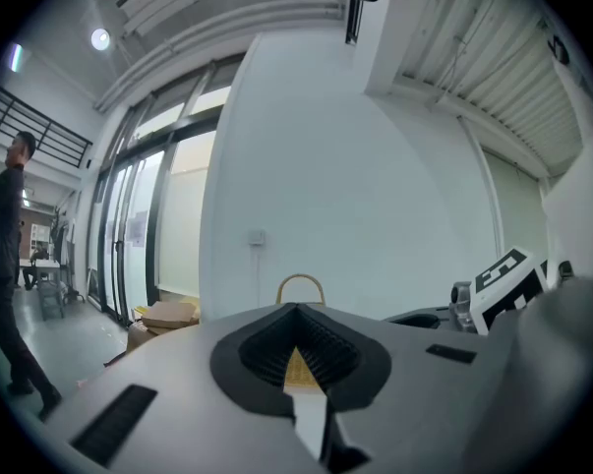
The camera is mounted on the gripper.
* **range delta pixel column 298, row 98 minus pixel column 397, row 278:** 15.6cm.
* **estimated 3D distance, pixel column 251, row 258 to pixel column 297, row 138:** 80.9cm.
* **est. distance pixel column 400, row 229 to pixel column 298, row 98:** 120.3cm.
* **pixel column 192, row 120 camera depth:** 125.4cm.
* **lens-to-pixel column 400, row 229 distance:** 76.7cm.
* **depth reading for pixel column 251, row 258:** 80.2cm.
